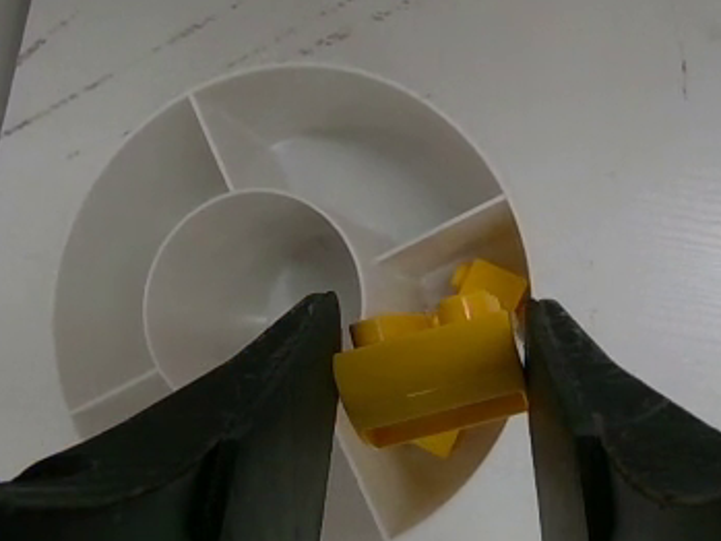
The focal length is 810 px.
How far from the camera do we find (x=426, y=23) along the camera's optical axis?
0.337m

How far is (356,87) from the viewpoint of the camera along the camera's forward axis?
0.837 feet

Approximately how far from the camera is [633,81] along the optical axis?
31.4cm

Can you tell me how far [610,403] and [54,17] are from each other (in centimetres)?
36.0

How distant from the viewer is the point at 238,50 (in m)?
0.357

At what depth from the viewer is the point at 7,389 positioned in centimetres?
36.8

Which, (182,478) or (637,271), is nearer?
(182,478)

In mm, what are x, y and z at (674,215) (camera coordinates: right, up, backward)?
(123, 21, -305)

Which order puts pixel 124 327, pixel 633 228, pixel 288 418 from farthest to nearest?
pixel 633 228, pixel 124 327, pixel 288 418

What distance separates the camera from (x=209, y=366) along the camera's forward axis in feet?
0.792

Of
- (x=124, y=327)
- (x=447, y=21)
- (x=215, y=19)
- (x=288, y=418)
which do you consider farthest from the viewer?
(x=215, y=19)

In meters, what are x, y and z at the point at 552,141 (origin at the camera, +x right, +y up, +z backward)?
(0.078, 0.052, -0.320)

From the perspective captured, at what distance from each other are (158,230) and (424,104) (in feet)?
0.387

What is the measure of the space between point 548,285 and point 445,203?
0.172 feet

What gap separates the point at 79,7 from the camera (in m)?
0.378

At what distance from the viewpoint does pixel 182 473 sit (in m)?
0.072

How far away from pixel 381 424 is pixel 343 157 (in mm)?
197

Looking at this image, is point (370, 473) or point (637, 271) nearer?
point (370, 473)

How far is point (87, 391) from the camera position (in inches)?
10.36

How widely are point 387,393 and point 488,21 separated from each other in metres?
0.237

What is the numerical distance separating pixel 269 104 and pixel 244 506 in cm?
20.8

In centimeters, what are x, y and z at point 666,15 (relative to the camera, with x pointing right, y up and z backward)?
(12.5, 10.4, -31.3)

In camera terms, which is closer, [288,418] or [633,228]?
[288,418]
